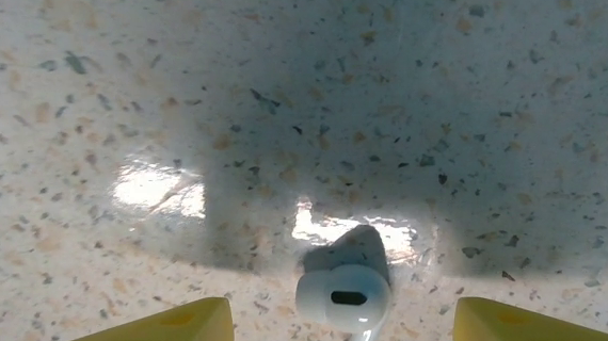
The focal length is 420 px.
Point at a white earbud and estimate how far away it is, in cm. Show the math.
Position in the image: (348, 297)
Endpoints: (329, 325), (384, 280)
Apparent size = sqrt((384 - 329)^2 + (325 - 280)^2) = 71 px
Physical size: about 1.7 cm
Distance from the camera = focal length * physical size / apparent size = 420 * 1.7 / 71 = 10.1 cm
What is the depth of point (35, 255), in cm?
10.7
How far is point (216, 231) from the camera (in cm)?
10.1
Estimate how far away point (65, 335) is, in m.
0.117
